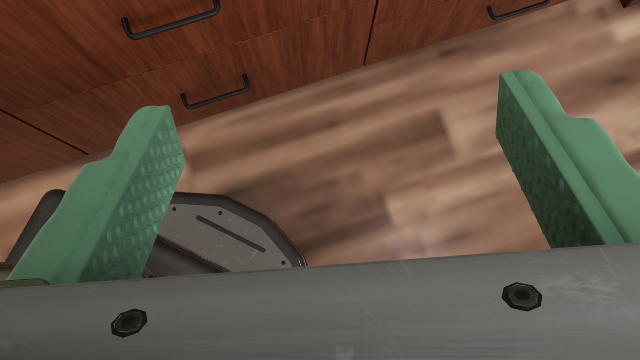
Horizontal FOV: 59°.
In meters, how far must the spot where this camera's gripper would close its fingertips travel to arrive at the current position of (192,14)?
0.81

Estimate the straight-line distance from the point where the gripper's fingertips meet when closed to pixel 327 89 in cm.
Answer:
136.8

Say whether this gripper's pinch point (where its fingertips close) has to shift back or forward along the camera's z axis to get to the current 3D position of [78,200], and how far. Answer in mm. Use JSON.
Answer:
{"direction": "back", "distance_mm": 40}

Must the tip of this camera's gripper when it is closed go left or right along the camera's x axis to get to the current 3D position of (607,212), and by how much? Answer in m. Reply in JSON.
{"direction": "right", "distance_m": 0.047}

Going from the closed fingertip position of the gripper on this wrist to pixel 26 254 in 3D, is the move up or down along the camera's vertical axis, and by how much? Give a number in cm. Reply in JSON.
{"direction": "down", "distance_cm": 3.2}

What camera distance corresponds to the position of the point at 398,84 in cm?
151.4

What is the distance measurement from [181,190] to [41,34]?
0.69 meters

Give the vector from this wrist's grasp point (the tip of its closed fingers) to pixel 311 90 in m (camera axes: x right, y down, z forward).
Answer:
(-0.027, -0.223, 1.348)

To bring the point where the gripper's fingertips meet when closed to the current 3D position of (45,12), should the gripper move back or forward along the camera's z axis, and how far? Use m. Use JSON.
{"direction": "forward", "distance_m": 0.609}

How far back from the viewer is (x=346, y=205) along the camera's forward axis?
1462 millimetres

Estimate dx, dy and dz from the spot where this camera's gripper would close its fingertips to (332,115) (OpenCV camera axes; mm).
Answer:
(29, -154, 1337)

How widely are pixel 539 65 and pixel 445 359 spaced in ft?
5.27

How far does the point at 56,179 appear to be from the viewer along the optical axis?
4.829 ft

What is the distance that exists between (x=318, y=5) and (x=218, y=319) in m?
1.01

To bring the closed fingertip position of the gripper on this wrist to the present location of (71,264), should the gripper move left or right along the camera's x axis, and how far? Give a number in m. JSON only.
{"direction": "left", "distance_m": 0.051}

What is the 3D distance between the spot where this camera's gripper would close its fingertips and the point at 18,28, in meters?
0.78

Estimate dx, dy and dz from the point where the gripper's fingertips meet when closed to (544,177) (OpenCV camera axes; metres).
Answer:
(0.044, 0.017, -0.042)

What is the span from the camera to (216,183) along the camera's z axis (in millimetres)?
1471

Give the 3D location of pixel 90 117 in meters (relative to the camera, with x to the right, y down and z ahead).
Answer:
(-0.478, -0.130, 1.173)

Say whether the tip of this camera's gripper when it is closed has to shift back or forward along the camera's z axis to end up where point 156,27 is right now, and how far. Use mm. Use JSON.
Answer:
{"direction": "forward", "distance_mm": 683}
